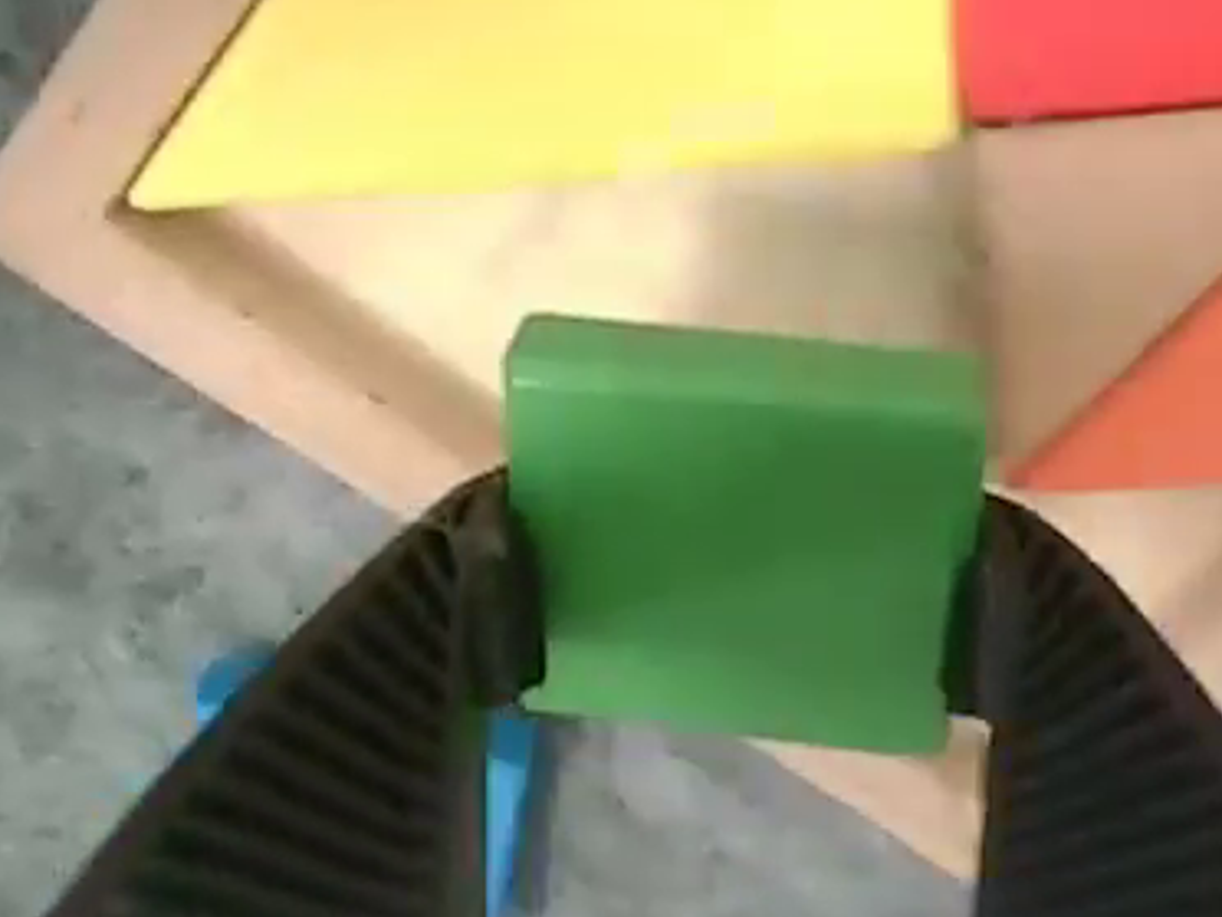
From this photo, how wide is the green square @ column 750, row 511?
0.033 meters
